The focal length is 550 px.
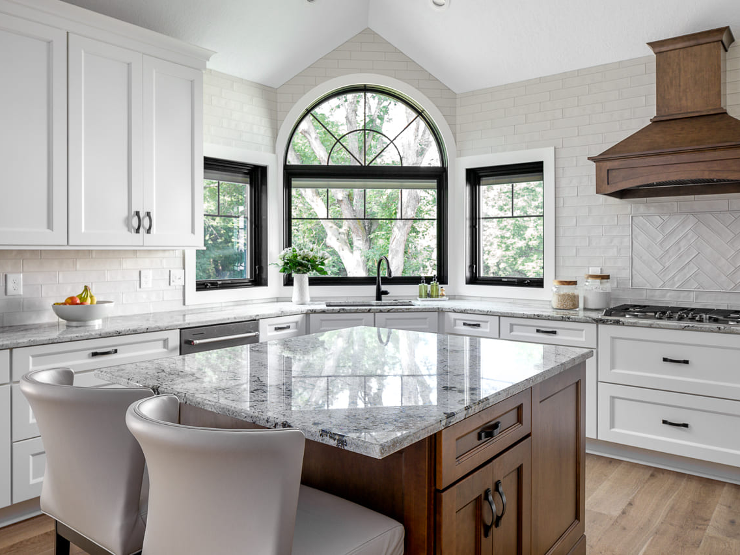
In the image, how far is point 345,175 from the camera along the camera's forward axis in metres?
4.73

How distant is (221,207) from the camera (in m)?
4.36

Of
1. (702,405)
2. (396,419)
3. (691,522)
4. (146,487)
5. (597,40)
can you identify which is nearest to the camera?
(396,419)

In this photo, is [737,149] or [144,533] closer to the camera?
[144,533]

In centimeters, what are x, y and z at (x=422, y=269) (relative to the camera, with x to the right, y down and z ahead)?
(47, -7, 492)

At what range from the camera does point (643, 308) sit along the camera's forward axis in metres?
3.66

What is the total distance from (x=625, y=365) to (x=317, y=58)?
3.40 m

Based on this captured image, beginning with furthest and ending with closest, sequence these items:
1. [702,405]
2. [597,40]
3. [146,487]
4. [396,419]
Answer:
[597,40], [702,405], [146,487], [396,419]

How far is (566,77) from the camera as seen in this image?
4253 millimetres

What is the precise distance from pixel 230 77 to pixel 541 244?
2840 millimetres

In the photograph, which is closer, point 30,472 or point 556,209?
point 30,472

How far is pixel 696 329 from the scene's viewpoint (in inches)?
123

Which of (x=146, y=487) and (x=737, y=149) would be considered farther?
(x=737, y=149)

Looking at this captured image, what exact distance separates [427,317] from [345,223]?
119 cm

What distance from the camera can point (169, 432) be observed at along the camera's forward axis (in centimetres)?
100

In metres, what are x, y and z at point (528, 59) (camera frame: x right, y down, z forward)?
(1.24, -1.71, 4.27)

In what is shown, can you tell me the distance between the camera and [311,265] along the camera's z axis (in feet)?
14.2

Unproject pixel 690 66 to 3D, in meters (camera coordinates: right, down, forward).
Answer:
(2.05, -1.35, 3.47)

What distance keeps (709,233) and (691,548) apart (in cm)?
212

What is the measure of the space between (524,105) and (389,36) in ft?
4.19

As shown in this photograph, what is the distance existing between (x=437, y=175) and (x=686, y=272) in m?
2.11

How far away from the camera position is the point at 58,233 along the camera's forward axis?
2.96 meters

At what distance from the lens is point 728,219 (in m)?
3.58
